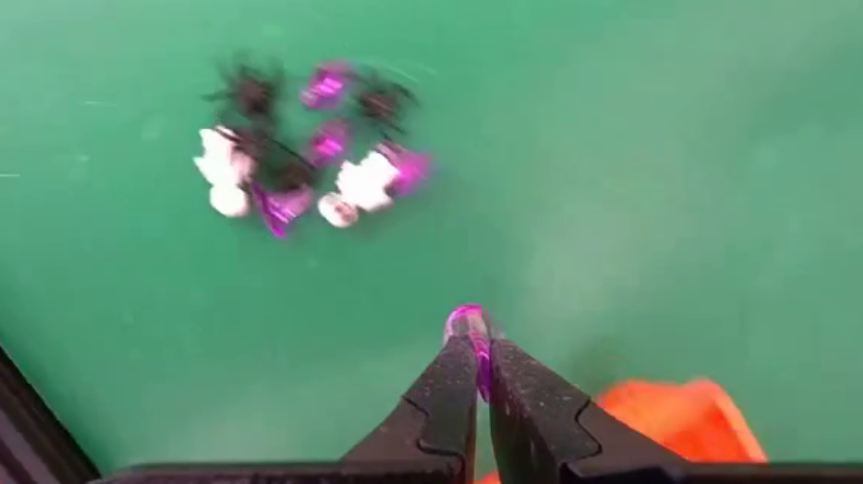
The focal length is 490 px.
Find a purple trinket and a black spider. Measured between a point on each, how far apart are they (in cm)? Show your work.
Purple trinket: pixel (283, 205), depth ≈ 20.7 cm
Black spider: pixel (383, 96), depth ≈ 21.2 cm
Offset in the image plane ≈ 6.4 cm
Depth offset = 21.2 - 20.7 = 0.5 cm
Total distance = √(offset in the image plane² + depth offset²) = √(6.4² + 0.5²) = 6.4 cm
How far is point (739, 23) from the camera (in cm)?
22.2
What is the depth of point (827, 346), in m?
0.238
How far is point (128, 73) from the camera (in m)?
0.205
